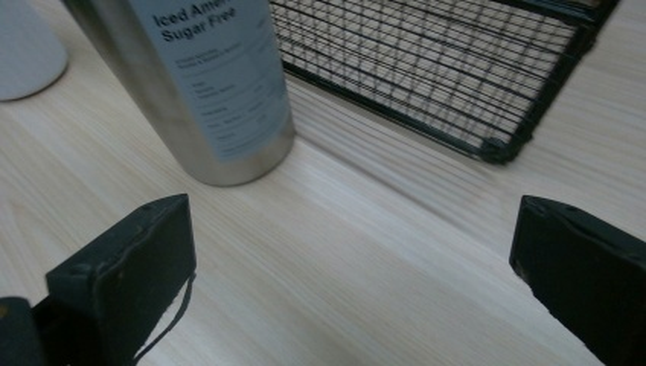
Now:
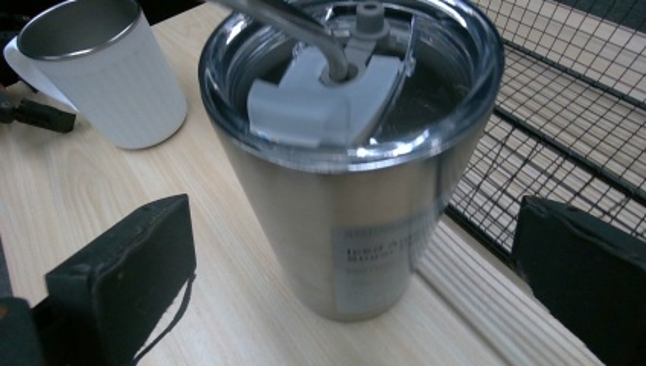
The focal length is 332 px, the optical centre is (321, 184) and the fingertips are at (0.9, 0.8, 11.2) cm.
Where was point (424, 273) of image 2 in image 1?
[304, 135]
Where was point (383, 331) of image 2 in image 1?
[273, 185]
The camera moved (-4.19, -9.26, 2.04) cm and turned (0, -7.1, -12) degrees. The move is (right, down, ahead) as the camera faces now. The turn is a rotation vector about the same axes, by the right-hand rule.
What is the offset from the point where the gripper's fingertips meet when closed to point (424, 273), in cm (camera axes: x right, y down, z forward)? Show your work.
Match in image 1: (304, 135)
Lens distortion: small
With the camera's turn undone = (304, 135) rotated by (0, 7.1, 12) degrees = (356, 137)
Parallax in y = 137 - 273 = -136 px
Pixels from centre = 137 - 184 = -47 px
Depth = (focal length * move down - pixels from centre * move ahead) / parallax = (332 * (-9.26) - (-47) * 2.04) / (-136) = (-3074.32 - (-95.88)) / (-136) = -2978.44 / (-136) = 21.9 cm
Right of the camera = (x - centre x) * depth / focal length = (424 - 321) * 21.9 / 332 = 6.8 cm
Down from the camera = (y - centre y) * depth / focal length = (273 - 184) * 21.9 / 332 = 5.9 cm
From the fingertips = (right, down, depth) - fingertips = (6.8, 5.9, 21.9) - (0.9, 0.8, 11.2) = (5.9, 5.1, 10.7) cm
Between the fingers? no
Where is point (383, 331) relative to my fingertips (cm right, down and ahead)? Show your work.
Match in image 1: (273, 185)
Lens distortion: small
With the camera's turn undone = (273, 185) rotated by (0, 7.1, 12) degrees = (315, 179)
Parallax in y = 179 - 331 = -152 px
Pixels from centre = 179 - 184 = -5 px
Depth = (focal length * move down - pixels from centre * move ahead) / parallax = (332 * (-9.26) - (-5) * 2.04) / (-152) = (-3074.32 - (-10.2)) / (-152) = -3064.12 / (-152) = 20.2 cm
Right of the camera = (x - centre x) * depth / focal length = (383 - 321) * 20.2 / 332 = 3.8 cm
Down from the camera = (y - centre y) * depth / focal length = (331 - 184) * 20.2 / 332 = 8.9 cm
From the fingertips = (right, down, depth) - fingertips = (3.8, 8.9, 20.2) - (0.9, 0.8, 11.2) = (2.9, 8.1, 9.0) cm
Between the fingers? no
